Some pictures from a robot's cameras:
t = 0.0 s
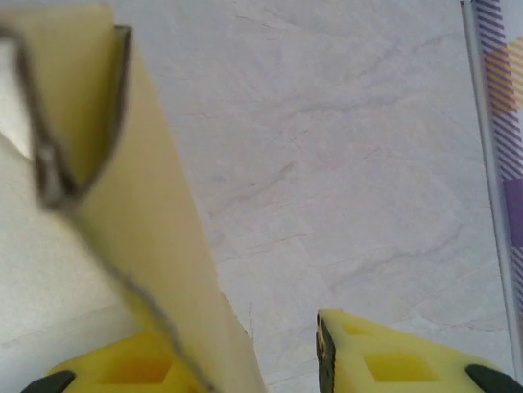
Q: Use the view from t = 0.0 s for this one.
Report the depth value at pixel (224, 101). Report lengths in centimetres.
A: 36.0
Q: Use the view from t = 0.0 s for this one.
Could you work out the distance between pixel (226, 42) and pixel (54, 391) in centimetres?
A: 35.7
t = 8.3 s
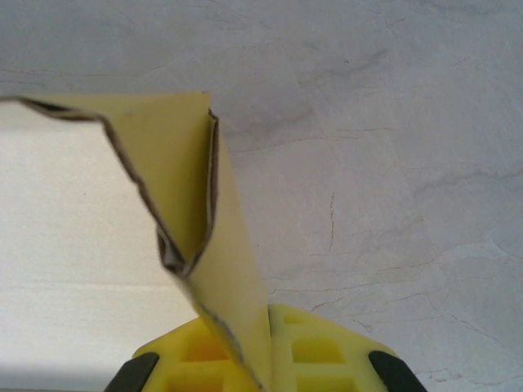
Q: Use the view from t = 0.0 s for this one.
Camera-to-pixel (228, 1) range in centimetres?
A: 37.1
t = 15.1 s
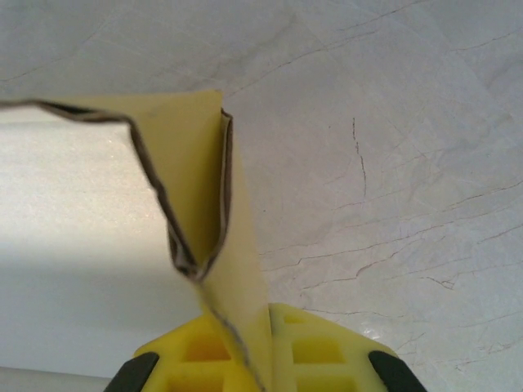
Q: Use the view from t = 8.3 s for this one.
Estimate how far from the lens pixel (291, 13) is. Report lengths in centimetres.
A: 24.9
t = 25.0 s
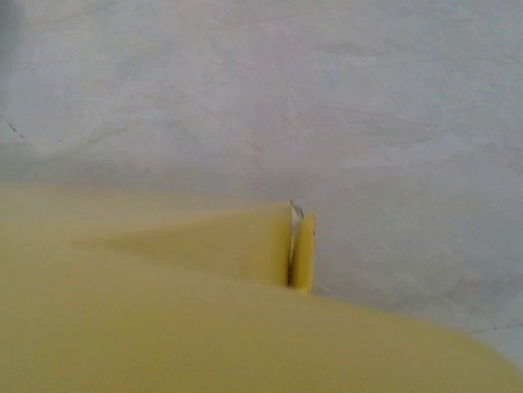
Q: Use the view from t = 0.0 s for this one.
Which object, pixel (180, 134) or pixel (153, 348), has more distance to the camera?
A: pixel (180, 134)
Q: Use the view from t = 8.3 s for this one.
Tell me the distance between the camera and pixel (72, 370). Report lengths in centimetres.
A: 18.7
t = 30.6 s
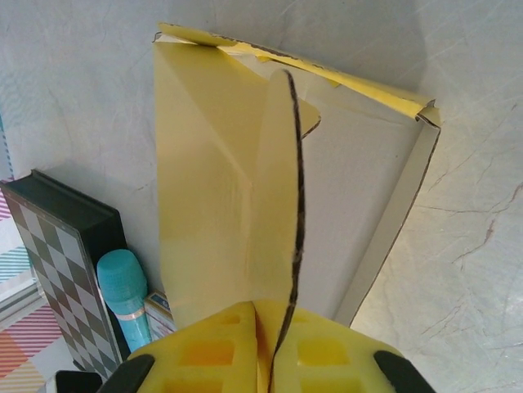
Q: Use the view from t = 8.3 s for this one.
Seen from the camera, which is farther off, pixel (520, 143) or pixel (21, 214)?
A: pixel (520, 143)
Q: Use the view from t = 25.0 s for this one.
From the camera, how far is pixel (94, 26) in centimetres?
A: 29.6
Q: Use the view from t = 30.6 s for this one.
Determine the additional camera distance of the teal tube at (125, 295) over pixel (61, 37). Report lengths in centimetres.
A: 5.8
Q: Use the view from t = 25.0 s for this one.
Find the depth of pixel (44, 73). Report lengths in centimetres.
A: 27.1
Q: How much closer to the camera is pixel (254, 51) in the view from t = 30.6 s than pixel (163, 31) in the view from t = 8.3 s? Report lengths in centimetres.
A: 4.7
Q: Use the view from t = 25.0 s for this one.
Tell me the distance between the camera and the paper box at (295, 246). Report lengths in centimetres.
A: 18.1
